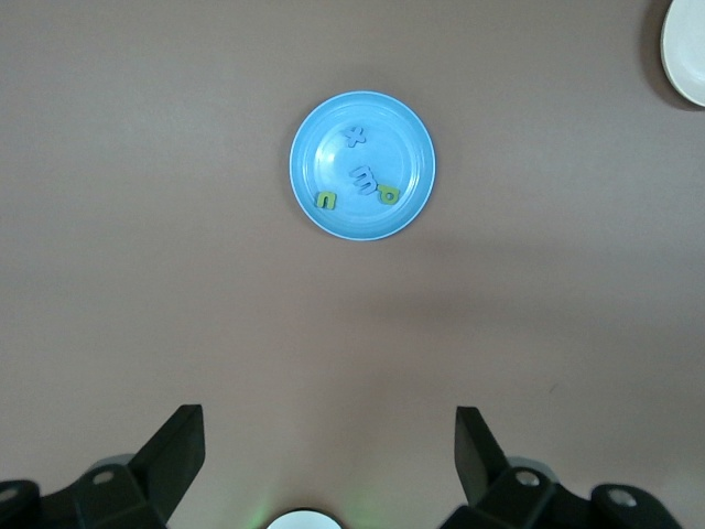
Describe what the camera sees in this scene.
A blue plate holding a few small blue and green letter-shaped pieces sits on a plain greyish-beige surface. Part of a white dish shows at the top right, and a white rounded object is cut off at the bottom edge. Two black gripper fingers reach in from the lower corners.

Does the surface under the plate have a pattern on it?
No, it is a plain greyish-beige with only soft shadows and faint marks.

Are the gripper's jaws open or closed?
Open

I'm checking: the cream plate at pixel column 685, row 50 further than 90 centimetres from the camera? (Y/N)
N

